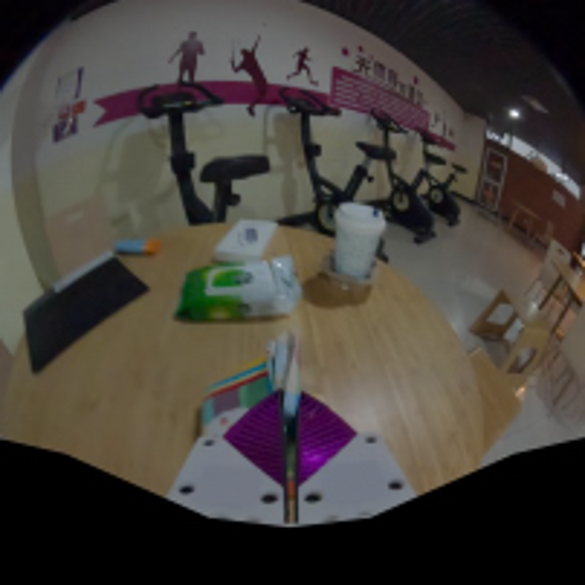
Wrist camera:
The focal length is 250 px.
Between the point at [453, 305] and the point at [473, 253], the nearer to the camera turns out to be the point at [453, 305].
From the look of it, the point at [270, 186] is 2.28 meters from the camera.
As the crow flies, the point at [204, 140] to the point at [418, 270] is 2.26 meters.
